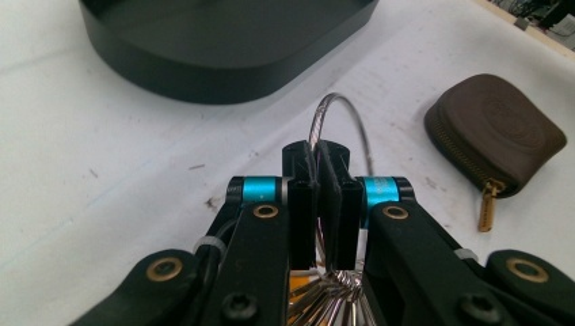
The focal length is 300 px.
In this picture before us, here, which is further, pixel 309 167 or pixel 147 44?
pixel 147 44

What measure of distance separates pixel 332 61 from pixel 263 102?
85 mm

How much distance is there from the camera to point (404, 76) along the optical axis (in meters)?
0.265

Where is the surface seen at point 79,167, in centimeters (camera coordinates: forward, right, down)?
(14.2, -10.1, 0.2)

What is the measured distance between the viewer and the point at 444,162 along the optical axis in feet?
0.711

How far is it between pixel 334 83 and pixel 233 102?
0.086 meters

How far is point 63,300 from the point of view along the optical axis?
0.113 m

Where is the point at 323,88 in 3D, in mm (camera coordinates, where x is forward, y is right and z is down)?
(224, 27, -56)

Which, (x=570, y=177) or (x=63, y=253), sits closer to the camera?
(x=63, y=253)

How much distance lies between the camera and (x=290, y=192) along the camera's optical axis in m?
0.086

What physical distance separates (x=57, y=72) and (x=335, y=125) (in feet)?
0.565

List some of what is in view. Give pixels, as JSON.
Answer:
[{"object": "thin silver metal key ring", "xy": [343, 125]}]

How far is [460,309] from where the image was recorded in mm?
46

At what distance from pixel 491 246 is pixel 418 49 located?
20.5 centimetres

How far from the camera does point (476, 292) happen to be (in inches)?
1.94

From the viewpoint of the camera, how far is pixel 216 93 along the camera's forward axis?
177 millimetres

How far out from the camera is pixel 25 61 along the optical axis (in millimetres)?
166
